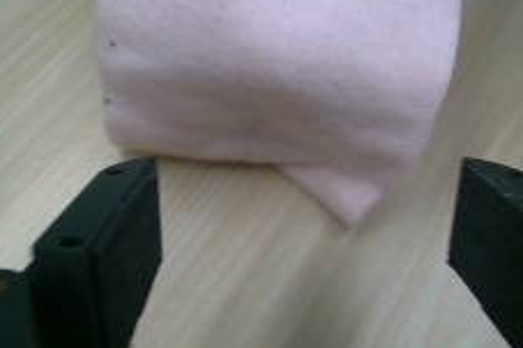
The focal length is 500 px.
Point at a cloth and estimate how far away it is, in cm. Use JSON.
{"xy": [279, 19], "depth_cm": 11.1}
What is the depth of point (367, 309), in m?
0.137
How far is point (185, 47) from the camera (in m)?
0.115
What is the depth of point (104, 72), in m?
0.121
